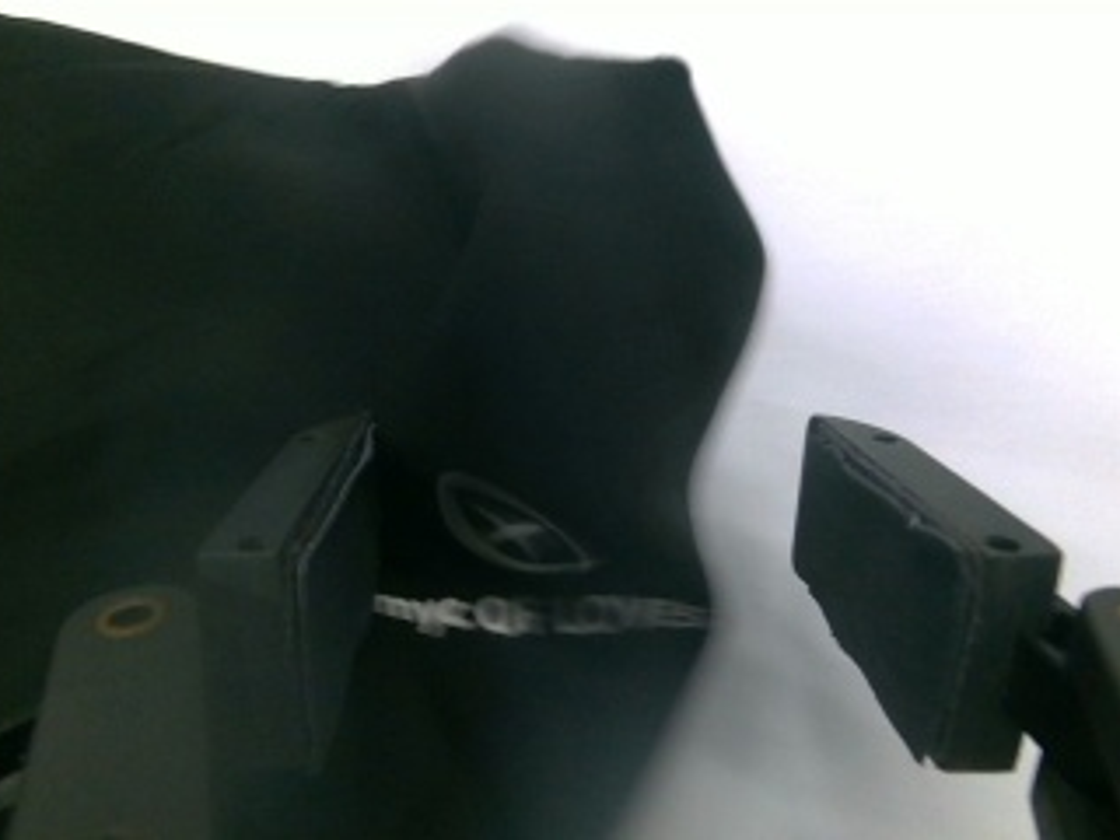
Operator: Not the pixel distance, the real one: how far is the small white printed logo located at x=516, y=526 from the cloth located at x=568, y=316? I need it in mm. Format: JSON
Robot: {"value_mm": 40}
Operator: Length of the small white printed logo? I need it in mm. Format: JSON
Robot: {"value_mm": 27}
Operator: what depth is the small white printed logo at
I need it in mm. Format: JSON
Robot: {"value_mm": 126}
